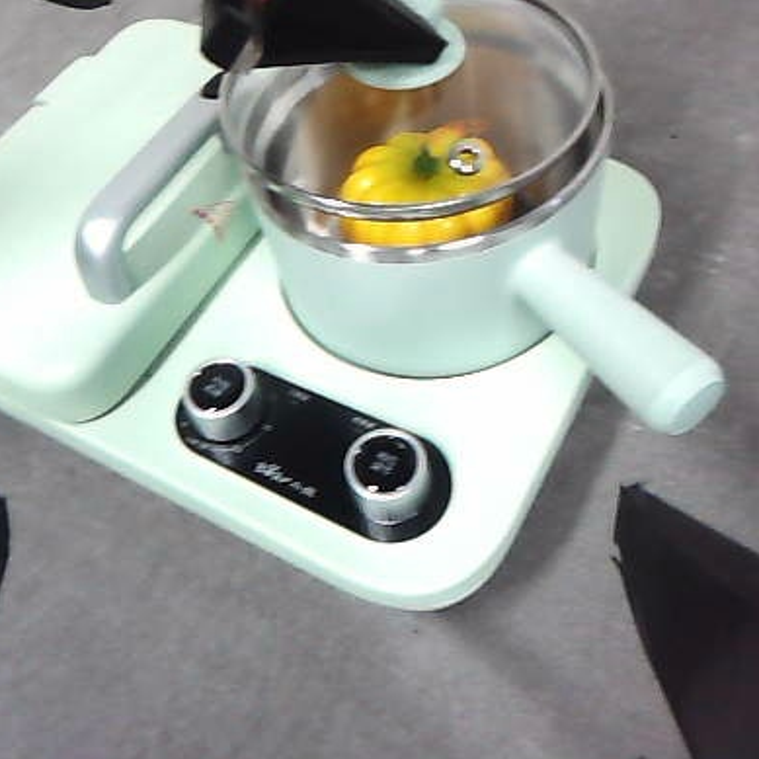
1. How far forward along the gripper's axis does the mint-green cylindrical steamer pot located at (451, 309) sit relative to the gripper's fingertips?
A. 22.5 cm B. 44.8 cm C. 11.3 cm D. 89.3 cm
A
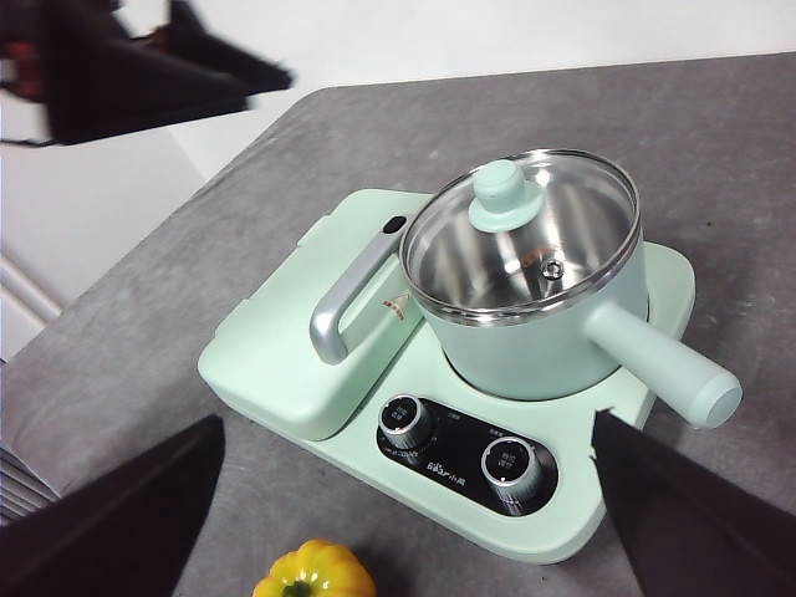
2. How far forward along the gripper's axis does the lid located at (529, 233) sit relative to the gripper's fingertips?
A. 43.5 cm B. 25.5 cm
B
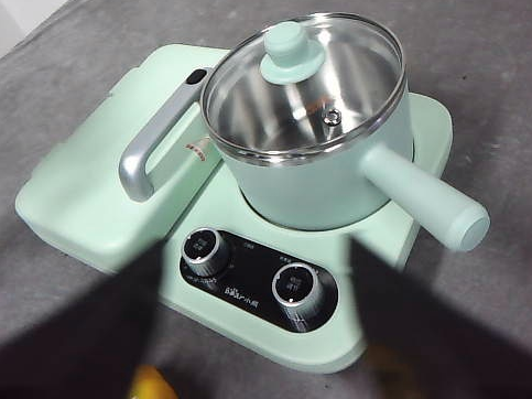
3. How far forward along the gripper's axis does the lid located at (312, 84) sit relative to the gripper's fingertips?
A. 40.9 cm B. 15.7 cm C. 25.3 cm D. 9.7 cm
C
